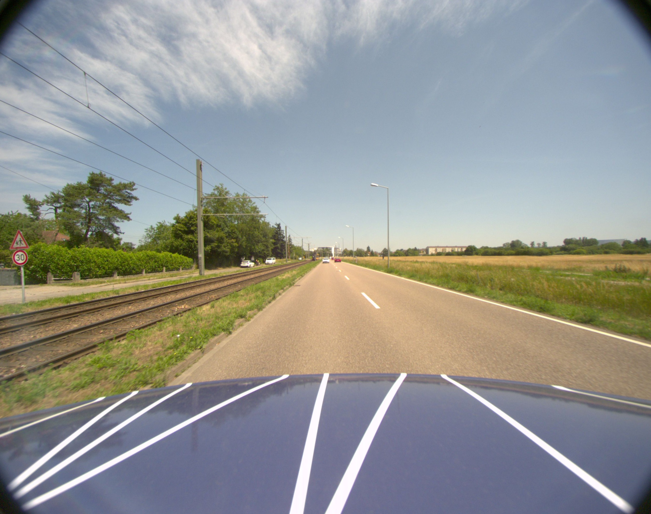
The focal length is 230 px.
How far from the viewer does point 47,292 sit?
48.8ft

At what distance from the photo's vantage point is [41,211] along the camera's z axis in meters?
35.7

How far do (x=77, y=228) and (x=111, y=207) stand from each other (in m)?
5.97

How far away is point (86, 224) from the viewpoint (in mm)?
37190

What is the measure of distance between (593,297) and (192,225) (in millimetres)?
40081

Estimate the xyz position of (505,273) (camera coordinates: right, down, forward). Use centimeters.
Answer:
(919, 71, 1172)

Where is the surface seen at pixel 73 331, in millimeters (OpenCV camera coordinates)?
(-7341, 2072, 6628)

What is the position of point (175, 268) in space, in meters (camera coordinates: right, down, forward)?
(-19.41, 1.15, 29.26)

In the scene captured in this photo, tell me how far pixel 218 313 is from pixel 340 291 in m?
5.65

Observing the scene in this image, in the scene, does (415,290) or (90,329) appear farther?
(415,290)

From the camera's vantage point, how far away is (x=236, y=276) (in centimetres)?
2325

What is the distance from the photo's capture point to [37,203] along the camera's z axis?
116ft

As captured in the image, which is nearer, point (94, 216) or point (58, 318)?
point (58, 318)

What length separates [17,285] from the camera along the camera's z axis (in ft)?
56.2

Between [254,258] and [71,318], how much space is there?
53.6 meters

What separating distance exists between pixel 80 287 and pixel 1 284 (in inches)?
240

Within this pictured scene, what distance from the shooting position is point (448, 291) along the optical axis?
10212mm

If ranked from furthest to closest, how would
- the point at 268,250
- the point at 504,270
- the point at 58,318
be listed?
the point at 268,250
the point at 504,270
the point at 58,318

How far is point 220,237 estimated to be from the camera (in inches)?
1394

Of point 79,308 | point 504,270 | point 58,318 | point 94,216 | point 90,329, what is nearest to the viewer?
point 90,329

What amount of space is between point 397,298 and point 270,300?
4898 mm

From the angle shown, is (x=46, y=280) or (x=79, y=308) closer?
(x=79, y=308)

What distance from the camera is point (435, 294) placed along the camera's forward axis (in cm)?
970
